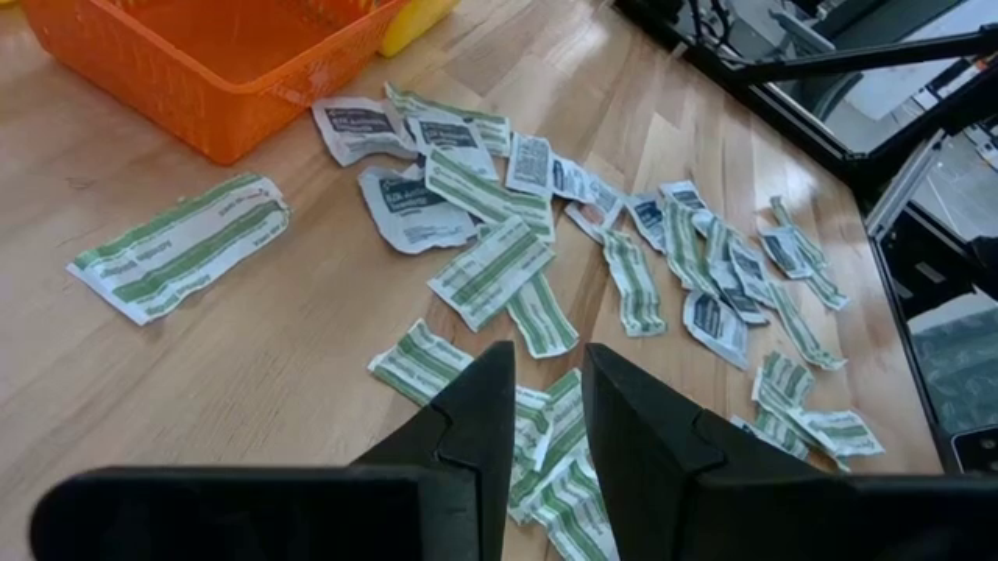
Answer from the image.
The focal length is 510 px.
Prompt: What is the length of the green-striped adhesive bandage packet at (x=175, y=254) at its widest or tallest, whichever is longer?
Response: Maybe 3.2 in.

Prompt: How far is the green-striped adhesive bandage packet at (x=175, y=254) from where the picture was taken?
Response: About 7.9 in from the camera.

